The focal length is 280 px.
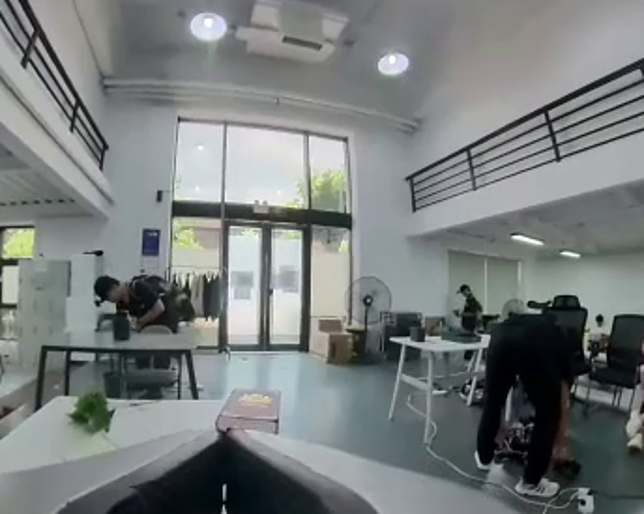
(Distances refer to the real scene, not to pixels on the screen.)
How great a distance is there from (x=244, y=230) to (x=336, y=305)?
2.217 meters

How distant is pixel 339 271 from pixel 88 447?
526.1cm

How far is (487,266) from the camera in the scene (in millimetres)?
6274

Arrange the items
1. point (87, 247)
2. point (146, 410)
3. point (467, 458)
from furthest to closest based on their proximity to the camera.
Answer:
point (87, 247) > point (467, 458) > point (146, 410)

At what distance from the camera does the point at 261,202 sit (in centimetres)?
517.0

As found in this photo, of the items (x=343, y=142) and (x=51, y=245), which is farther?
(x=343, y=142)

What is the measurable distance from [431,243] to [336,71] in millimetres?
3932

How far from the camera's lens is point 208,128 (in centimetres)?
494.8

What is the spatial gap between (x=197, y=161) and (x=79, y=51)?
2.682 m

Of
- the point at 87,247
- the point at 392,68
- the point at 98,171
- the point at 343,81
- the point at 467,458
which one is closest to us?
the point at 467,458

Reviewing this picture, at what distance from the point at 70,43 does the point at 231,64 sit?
2.834 metres

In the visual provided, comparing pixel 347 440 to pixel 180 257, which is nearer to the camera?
pixel 347 440

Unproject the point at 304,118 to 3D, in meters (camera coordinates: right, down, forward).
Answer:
(-0.241, -2.732, 5.482)

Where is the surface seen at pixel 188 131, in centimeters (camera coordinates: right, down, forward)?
(-236.5, -245.2, 475.9)

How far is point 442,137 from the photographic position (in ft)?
17.559

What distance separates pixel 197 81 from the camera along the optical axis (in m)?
4.345

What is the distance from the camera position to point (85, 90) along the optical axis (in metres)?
2.991

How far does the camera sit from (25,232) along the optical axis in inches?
123.55

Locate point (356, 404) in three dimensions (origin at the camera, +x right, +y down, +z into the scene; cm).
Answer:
(41.9, 149.3, 277.9)

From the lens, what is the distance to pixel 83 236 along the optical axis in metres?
3.535

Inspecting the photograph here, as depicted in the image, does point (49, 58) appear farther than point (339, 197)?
No

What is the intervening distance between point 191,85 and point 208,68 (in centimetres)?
52.2

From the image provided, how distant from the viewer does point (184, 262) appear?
445.0cm
